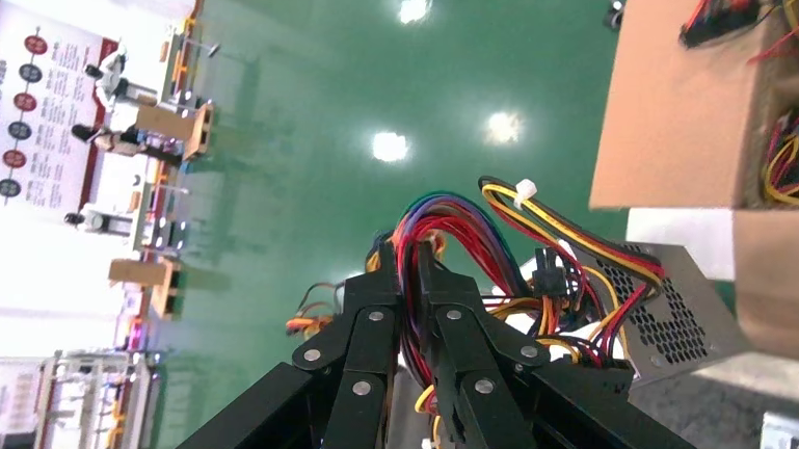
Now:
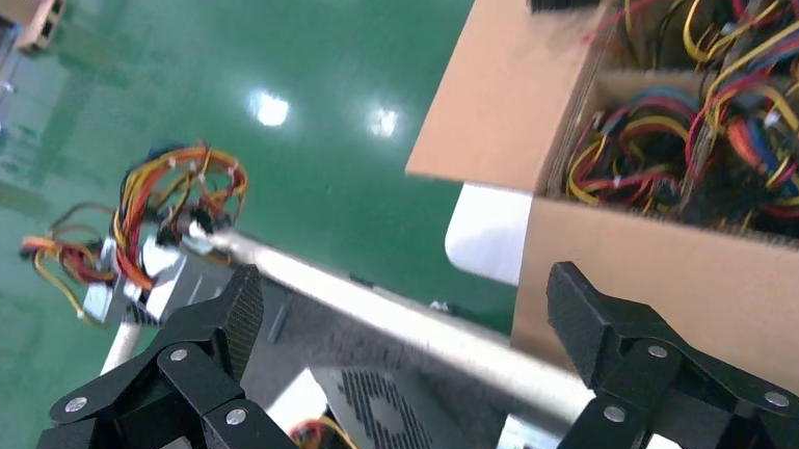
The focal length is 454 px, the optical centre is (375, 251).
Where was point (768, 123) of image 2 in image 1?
out of view
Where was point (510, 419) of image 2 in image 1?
[768, 415]
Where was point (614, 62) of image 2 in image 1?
[792, 67]
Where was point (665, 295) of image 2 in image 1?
out of view
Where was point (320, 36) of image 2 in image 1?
[430, 74]
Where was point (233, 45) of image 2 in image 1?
[352, 105]
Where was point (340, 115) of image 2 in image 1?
[467, 142]
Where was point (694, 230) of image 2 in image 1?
out of view
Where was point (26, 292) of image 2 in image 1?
[229, 355]
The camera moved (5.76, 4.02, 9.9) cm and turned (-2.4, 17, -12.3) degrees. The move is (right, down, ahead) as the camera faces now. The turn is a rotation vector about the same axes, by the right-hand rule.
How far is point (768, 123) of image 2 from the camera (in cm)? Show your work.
Same point in image 1: out of view, so can't triangulate
Depth ≈ 26.2 cm
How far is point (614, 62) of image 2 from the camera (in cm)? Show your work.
Same point in image 1: (792, 67)
Lens distortion: small
Corrected for the turn = (792, 67) rotated by (2.4, -17, 12.3) degrees = (620, 147)
Shift in y = 147 - 62 = 85 px
Pixels from centre = 147 - 251 = -104 px
Depth = (focal length * move down - pixels from centre * move ahead) / shift = (454 * 4.02 - (-104) * 9.9) / 85 = (1825.08 - (-1029.6)) / 85 = 2854.68 / 85 = 33.6 cm
